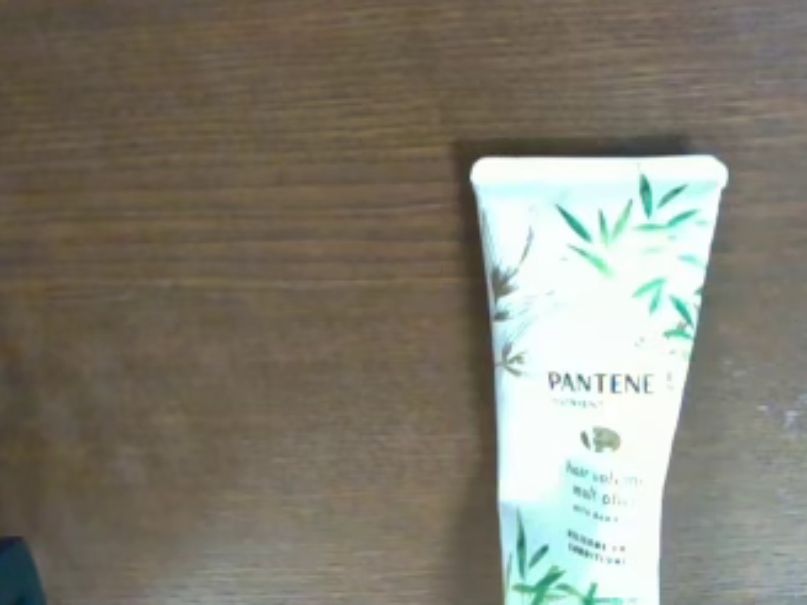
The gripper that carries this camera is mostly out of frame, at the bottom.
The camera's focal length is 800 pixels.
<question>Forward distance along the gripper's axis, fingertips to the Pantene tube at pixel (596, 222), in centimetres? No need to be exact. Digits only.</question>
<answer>15</answer>
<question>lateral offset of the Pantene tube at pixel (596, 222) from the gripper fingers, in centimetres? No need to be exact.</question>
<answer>5 right</answer>
